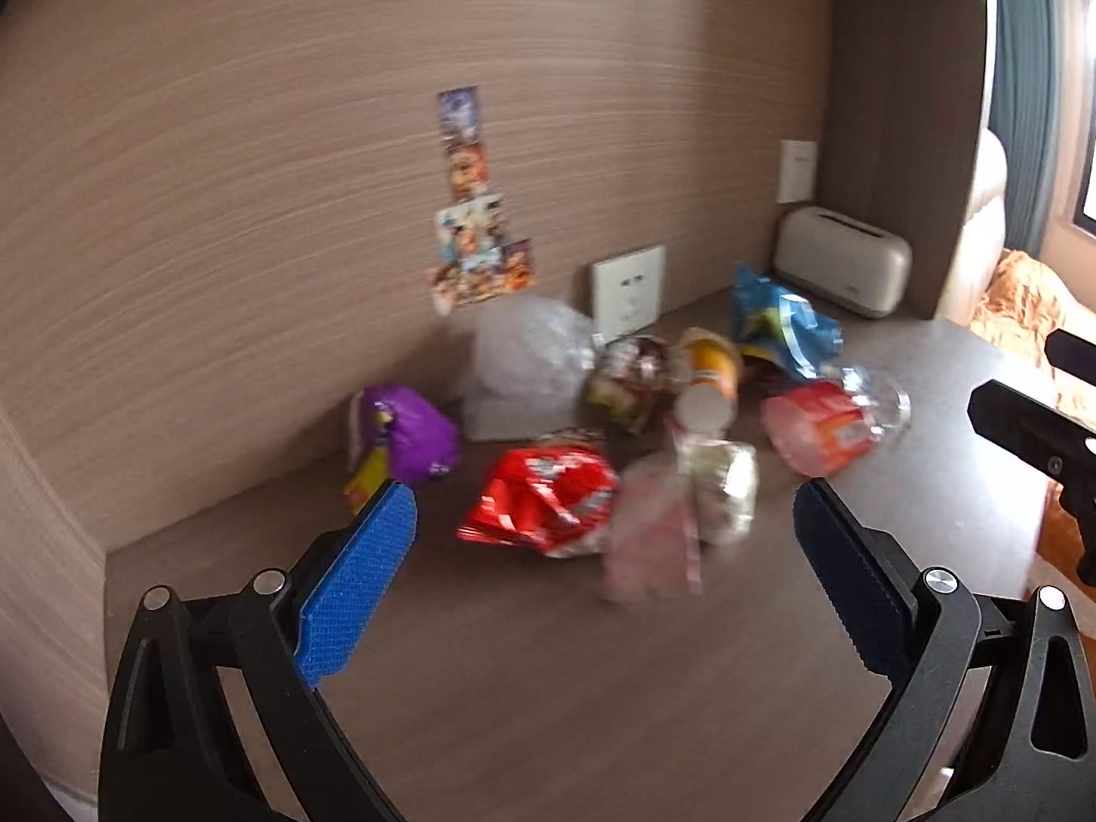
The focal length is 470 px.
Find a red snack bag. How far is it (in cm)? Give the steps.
Position in the image: (543, 500)
Endpoints: (486, 486), (610, 510)
Size in the image = √((610 − 486)² + (510 − 486)²) = 126 px
True size ≈ 6.6 cm
Depth = focal length × true size ÷ size in the image = 470 × 6.6 ÷ 126 = 24.6 cm
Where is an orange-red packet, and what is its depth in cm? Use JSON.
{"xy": [814, 425], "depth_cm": 29.1}
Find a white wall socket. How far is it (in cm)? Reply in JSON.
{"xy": [627, 293], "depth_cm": 43.2}
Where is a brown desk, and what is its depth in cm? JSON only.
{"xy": [524, 685], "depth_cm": 19.0}
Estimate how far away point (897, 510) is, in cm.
27.2
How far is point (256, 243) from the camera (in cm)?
21.9
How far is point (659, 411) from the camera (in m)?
0.320
